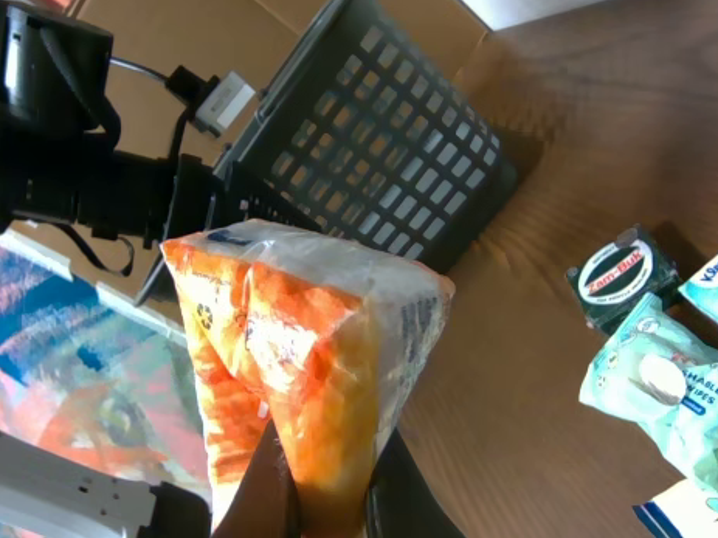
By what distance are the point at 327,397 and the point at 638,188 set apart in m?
0.44

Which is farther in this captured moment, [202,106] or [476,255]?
[476,255]

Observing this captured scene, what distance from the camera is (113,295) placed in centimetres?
95.0

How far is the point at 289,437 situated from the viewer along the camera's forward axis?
7.2 cm

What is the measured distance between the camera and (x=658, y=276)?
343 millimetres

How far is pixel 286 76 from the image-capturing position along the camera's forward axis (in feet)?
1.52

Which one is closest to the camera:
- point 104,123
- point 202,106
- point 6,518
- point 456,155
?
point 104,123

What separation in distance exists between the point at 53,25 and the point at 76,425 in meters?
0.99

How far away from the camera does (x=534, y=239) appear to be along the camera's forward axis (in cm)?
50.8

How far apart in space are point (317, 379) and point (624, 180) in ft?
1.51

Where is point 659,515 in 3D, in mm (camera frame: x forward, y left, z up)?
(279, -158, -131)

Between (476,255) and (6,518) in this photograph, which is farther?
(476,255)

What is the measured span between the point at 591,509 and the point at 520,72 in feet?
2.02

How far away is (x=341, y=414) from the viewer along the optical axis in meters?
0.07

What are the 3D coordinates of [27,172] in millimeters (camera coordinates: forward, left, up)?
(292, 205, 59)

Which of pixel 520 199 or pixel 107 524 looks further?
pixel 520 199

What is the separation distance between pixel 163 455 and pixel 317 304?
117.3 cm

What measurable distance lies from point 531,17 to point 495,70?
98 millimetres

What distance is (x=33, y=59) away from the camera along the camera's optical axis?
264mm

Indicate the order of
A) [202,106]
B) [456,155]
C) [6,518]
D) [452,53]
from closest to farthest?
1. [202,106]
2. [6,518]
3. [456,155]
4. [452,53]

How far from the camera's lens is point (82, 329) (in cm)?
97.6

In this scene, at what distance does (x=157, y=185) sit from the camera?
1.049 feet

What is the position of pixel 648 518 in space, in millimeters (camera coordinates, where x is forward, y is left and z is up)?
(281, -154, -134)
